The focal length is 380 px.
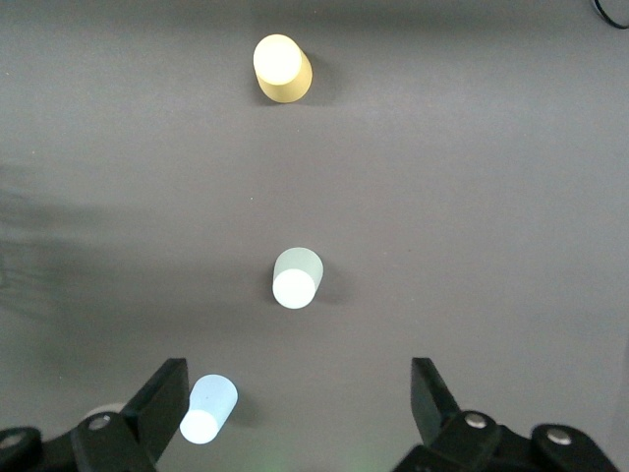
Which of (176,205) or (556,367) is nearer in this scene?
(176,205)

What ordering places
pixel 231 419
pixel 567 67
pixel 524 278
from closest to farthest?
pixel 567 67 → pixel 524 278 → pixel 231 419

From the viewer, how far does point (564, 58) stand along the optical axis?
514 mm

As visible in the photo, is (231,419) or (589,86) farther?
(231,419)

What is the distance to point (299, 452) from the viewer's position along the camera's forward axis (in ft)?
2.15

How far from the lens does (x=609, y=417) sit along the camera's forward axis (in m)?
0.62

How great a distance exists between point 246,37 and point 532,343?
0.63 meters

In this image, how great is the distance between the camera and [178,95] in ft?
1.76

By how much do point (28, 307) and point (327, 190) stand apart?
1.712 ft

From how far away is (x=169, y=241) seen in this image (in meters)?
0.58

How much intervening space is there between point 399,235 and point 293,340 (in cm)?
23.7

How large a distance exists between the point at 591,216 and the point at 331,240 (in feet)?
1.26

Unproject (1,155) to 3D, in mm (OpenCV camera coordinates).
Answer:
(-471, -122, 563)

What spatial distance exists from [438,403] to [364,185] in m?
0.46

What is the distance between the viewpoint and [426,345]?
0.61 metres

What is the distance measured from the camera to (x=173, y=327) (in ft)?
2.01

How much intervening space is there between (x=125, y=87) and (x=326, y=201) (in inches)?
13.00

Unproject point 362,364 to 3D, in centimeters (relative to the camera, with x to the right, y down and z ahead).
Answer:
(7.3, 20.6, 61.7)

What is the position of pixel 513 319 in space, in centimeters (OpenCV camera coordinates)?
(30.8, 12.8, 59.3)

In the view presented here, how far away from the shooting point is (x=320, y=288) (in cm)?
59.2

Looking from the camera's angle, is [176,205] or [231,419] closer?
[176,205]

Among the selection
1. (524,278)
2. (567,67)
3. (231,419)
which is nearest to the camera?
(567,67)

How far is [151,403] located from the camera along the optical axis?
119 mm
